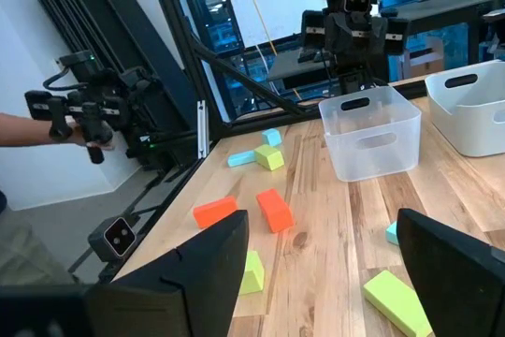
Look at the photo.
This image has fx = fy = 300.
Q: Measuring in pixels up from the bottom edge of the photo, is the red-orange block at pixel 274,206 at a lesser height than the lime green bar at pixel 390,295?
A: No.
Q: If the lime green bar at pixel 390,295 is handed over to where the red-orange block at pixel 274,206 sits, which way does it travel in the image, left or right?
A: Left.
Q: Suppose the gripper grabbed at its current spot and missed the red-orange block at pixel 274,206; from the camera's view, was the miss to the right or left of the red-orange block at pixel 274,206?
A: Right.
Q: To separate the small green block at pixel 252,280 from the gripper, is it good advice to move the small green block at pixel 252,280 toward the camera image's left?
A: Yes.
